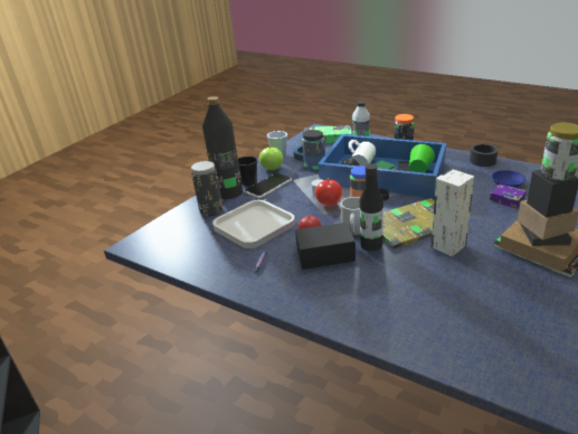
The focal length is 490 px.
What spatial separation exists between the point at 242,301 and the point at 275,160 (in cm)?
66.7

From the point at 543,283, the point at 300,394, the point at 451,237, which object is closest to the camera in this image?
the point at 543,283

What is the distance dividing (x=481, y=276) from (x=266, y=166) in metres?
0.844

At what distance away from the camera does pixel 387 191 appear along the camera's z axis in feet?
4.882

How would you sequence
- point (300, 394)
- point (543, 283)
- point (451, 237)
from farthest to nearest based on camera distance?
point (300, 394), point (451, 237), point (543, 283)

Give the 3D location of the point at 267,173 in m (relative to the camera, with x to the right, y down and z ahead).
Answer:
(-0.071, -0.149, 1.709)

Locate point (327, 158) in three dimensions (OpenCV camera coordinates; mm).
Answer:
(126, -194, 1607)

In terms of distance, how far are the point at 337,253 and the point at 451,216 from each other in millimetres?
296

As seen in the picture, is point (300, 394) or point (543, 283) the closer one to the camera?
point (543, 283)

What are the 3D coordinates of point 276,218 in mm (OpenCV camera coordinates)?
(-34, 5, 1442)

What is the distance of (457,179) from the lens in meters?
1.131

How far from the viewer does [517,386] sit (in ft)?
2.808

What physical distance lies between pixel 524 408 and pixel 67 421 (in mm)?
1780

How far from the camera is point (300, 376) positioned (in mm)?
2048

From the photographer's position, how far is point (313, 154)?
65.70 inches

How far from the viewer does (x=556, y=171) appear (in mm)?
1042

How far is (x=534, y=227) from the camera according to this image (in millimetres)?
1129

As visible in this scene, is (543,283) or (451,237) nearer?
(543,283)

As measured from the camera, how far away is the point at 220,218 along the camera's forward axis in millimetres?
1444

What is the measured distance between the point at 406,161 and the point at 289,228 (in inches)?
21.65

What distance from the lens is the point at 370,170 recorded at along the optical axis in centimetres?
115.9

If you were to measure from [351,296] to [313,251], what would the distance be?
154mm
